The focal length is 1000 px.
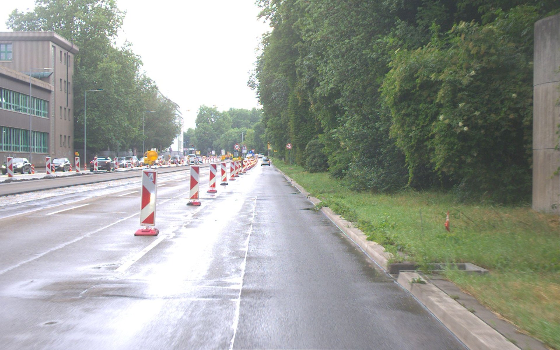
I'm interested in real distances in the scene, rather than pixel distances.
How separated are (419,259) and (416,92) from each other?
13.2 metres

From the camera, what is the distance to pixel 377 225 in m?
18.3

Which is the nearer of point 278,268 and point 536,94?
point 278,268

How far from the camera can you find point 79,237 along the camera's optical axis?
59.7ft

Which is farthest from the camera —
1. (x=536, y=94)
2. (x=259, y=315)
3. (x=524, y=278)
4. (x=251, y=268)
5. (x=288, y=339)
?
(x=536, y=94)

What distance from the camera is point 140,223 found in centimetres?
2199

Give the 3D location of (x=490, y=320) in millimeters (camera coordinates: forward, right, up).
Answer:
(8772, 1864, -1298)

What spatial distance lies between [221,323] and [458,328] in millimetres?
2148

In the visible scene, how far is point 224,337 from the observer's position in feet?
27.6

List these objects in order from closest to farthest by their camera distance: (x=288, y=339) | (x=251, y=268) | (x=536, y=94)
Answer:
1. (x=288, y=339)
2. (x=251, y=268)
3. (x=536, y=94)

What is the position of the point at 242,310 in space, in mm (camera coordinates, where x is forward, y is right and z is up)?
(9923, -356, -1373)

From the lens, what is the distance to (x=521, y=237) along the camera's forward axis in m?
16.0

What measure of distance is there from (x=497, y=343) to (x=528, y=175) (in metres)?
18.4

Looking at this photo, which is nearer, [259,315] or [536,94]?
[259,315]

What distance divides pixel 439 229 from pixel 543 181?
6.25m

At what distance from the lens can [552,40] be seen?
23116 mm

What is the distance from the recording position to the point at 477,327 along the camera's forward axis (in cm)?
840

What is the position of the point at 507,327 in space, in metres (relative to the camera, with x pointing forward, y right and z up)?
(8.39, 1.92, -1.30)

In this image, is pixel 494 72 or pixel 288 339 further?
pixel 494 72

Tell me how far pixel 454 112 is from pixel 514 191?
2.62 m

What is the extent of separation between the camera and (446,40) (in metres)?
27.1

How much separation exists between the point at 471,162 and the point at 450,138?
4310 mm

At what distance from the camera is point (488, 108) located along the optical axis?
25.0 metres
